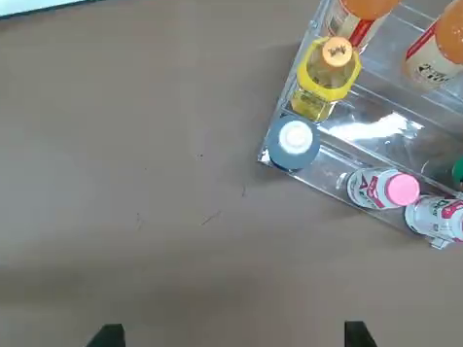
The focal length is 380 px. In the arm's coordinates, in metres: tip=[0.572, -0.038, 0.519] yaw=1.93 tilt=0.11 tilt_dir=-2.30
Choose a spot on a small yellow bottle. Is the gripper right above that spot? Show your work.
Small yellow bottle: pixel (328, 70)
Where the gripper would land: (270, 219)
Gap right in the picture ≈ 0.065 m
Gap up in the picture ≈ 0.169 m
Picture right, in the arm's axes = (cos(yaw), sin(yaw)) = (cos(1.93), sin(1.93)) = (-0.352, 0.936)
Picture up, in the arm's axes = (-sin(yaw), cos(yaw)) = (-0.936, -0.352)
Move = gap right · picture right + gap up · picture up = 0.065 · (-0.352, 0.936) + 0.169 · (-0.936, -0.352) = (-0.181, 0.001) m
Goal = tip + move = (0.572, -0.038) + (-0.181, 0.001) = (0.391, -0.037) m
Distance to move = √((-0.181)² + 0.001²) = 0.181 m
Lined up (within 0.02 m)? 0.181 ≥ 0.02, so no
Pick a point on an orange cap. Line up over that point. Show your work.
Orange cap: pixel (337, 48)
Where the gripper would land: (270, 219)
Gap right in the picture ≈ 0.071 m
Gap up in the picture ≈ 0.185 m
Picture right, in the arm's axes = (cos(yaw), sin(yaw)) = (cos(1.93), sin(1.93)) = (-0.352, 0.936)
Picture up, in the arm's axes = (-sin(yaw), cos(yaw)) = (-0.936, -0.352)
Move = gap right · picture right + gap up · picture up = 0.071 · (-0.352, 0.936) + 0.185 · (-0.936, -0.352) = (-0.198, 0.001) m
Goal = tip + move = (0.572, -0.038) + (-0.198, 0.001) = (0.374, -0.037) m
Distance to move = √((-0.198)² + 0.001²) = 0.198 m
Lined up before moving (within 0.02 m)? 0.198 ≥ 0.02, so no
